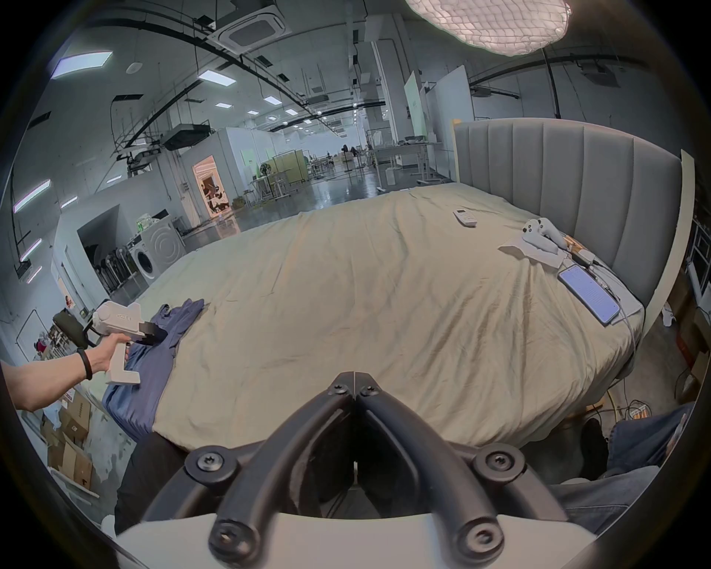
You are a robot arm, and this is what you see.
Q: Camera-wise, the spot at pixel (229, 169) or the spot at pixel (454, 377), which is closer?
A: Should be the spot at pixel (454, 377).
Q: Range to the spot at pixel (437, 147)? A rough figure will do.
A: Approximately 3215 mm.
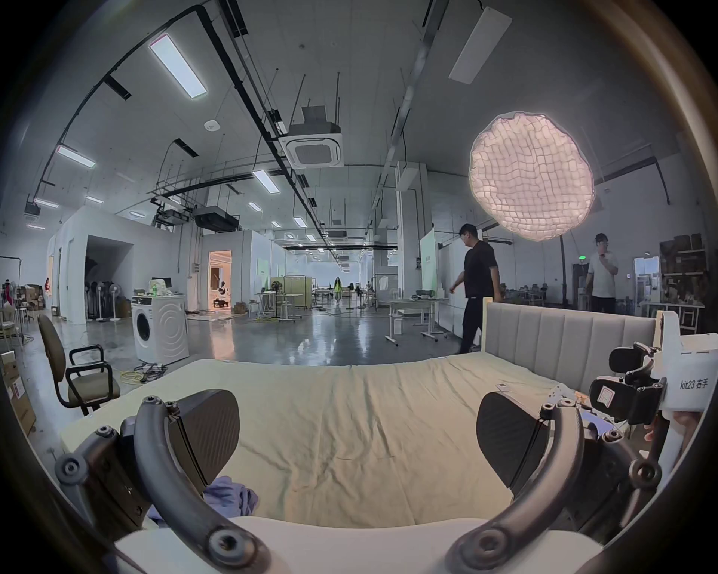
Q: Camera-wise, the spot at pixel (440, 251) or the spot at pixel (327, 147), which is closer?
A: Should be the spot at pixel (327, 147).
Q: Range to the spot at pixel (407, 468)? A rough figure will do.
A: Approximately 411 mm.
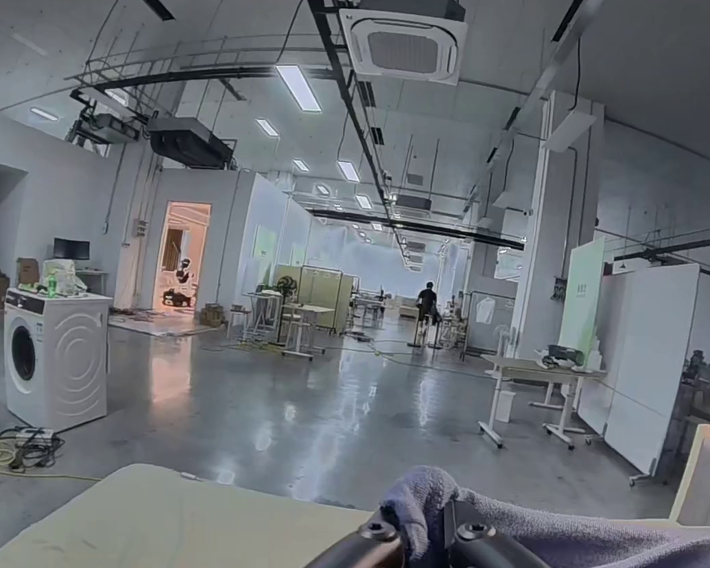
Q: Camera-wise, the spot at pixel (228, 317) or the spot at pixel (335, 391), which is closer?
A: Should be the spot at pixel (335, 391).
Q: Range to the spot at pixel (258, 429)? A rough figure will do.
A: Approximately 2876 mm.
